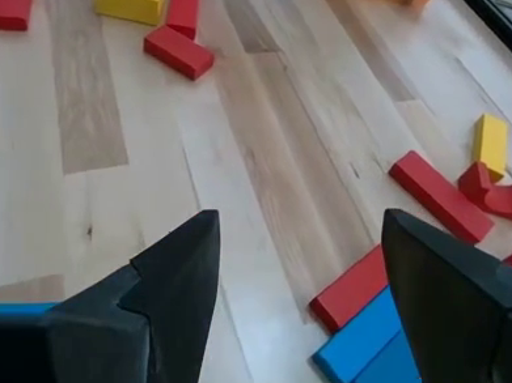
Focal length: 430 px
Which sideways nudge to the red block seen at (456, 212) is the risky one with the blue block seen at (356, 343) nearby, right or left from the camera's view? left
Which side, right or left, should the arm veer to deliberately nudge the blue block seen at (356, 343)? right
